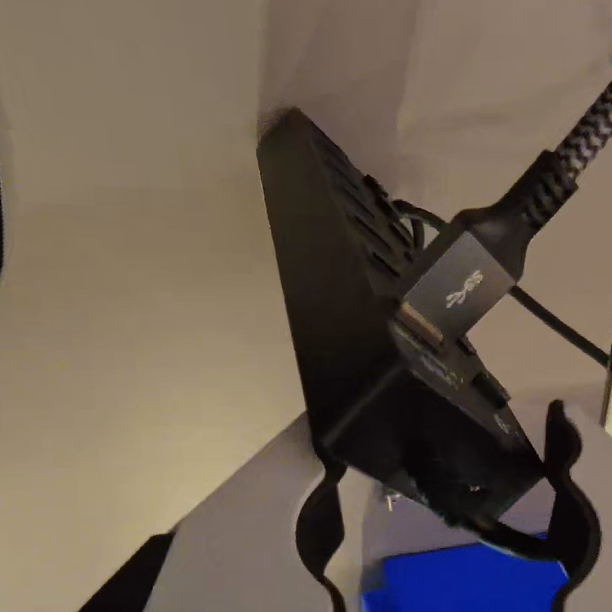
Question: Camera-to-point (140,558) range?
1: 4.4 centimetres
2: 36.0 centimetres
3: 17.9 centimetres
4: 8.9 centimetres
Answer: 4: 8.9 centimetres

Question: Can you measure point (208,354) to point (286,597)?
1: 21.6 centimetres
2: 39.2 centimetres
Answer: 1: 21.6 centimetres

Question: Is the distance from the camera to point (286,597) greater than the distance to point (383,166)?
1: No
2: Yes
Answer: 1: No

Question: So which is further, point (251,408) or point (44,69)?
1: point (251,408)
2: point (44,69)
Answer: 1: point (251,408)

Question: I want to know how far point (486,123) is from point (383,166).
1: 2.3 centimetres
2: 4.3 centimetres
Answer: 2: 4.3 centimetres

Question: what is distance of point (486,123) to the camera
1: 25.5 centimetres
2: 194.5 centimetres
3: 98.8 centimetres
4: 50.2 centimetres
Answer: 1: 25.5 centimetres

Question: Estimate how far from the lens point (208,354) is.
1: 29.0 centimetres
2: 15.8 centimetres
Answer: 1: 29.0 centimetres

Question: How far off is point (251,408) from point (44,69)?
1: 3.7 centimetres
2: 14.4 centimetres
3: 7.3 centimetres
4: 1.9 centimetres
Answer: 2: 14.4 centimetres

